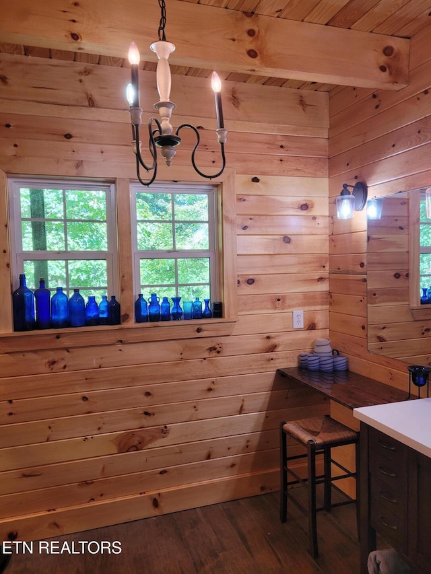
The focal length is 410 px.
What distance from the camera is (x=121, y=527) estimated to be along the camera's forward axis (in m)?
2.42

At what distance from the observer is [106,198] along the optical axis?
250 centimetres

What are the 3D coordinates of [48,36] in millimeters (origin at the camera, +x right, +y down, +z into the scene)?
(-665, -1002, 1651)

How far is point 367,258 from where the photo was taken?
245 centimetres

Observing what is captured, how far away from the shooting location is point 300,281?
111 inches

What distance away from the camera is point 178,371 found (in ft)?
8.43

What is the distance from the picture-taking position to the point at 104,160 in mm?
2387

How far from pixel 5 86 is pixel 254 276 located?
70.0 inches

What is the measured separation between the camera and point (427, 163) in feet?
6.64

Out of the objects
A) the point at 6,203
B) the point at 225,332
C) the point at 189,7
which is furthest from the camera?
the point at 225,332

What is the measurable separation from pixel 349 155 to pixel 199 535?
2440mm

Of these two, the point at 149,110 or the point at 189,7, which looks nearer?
the point at 189,7

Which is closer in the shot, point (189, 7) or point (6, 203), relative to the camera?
point (189, 7)

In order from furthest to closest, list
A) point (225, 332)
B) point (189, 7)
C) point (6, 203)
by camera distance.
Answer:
point (225, 332) → point (6, 203) → point (189, 7)

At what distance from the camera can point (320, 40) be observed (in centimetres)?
201

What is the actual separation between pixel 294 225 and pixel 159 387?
1380mm

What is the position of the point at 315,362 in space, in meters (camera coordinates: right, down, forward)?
(0.65, 0.49, 2.69)

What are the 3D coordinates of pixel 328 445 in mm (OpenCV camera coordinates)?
(598, 834, 2182)

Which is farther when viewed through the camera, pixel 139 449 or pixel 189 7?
pixel 139 449

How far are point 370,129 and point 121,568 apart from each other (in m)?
2.75

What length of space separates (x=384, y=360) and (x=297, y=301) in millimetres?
685

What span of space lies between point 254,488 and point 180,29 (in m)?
2.65

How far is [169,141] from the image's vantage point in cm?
122
